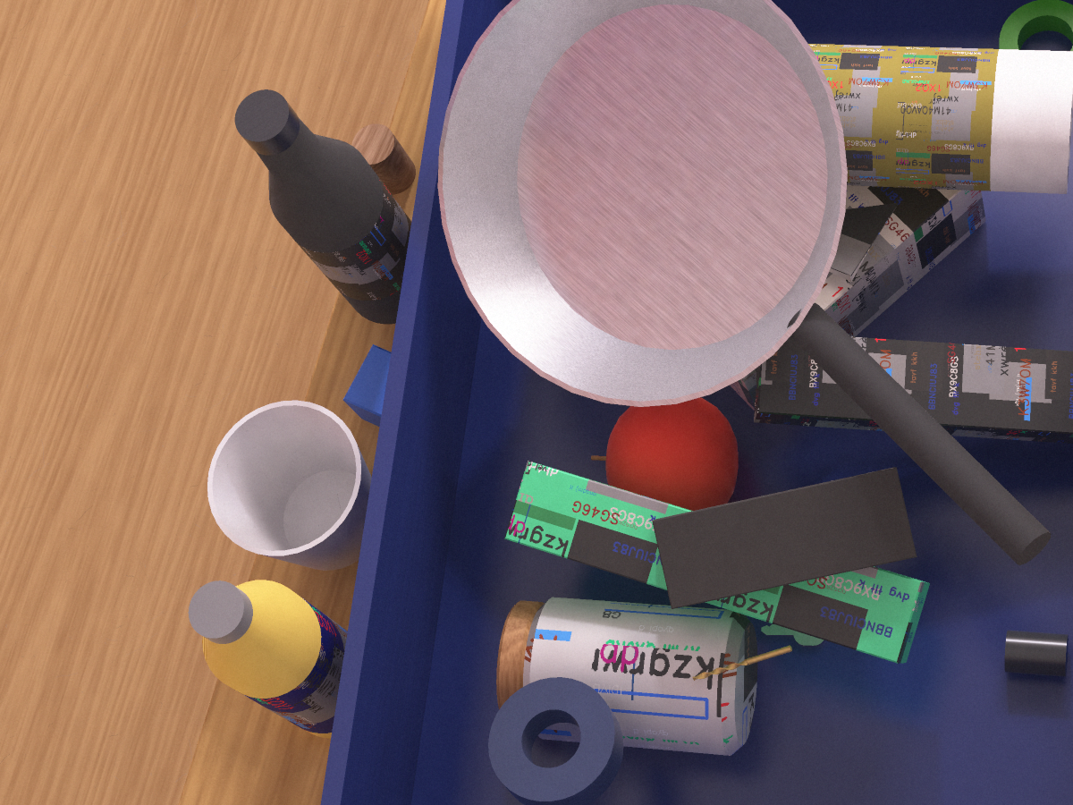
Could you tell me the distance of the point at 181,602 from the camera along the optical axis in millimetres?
2398

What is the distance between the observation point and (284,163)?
4.074 feet

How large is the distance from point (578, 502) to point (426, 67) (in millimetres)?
362

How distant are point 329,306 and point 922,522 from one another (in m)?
1.256

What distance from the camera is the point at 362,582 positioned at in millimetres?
1243

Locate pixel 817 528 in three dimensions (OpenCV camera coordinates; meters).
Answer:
(0.143, 0.064, 1.189)

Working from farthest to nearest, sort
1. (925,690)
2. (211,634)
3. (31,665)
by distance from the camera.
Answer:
1. (31,665)
2. (925,690)
3. (211,634)

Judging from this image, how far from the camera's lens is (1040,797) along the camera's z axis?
123.7 centimetres

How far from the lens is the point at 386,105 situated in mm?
2528

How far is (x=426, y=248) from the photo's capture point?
130.0 cm

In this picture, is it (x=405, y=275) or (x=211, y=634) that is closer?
(x=211, y=634)

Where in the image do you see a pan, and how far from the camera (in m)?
[669, 214], 1.264 m

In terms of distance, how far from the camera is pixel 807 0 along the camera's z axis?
1422mm

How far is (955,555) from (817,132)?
251mm

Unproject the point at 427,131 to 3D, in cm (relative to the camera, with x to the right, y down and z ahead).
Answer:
(-6.1, -15.4, 132.2)

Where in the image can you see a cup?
[291, 486]

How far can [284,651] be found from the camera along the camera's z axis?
47.87 inches

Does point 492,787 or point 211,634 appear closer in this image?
point 211,634

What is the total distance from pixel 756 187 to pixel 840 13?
22.3 centimetres
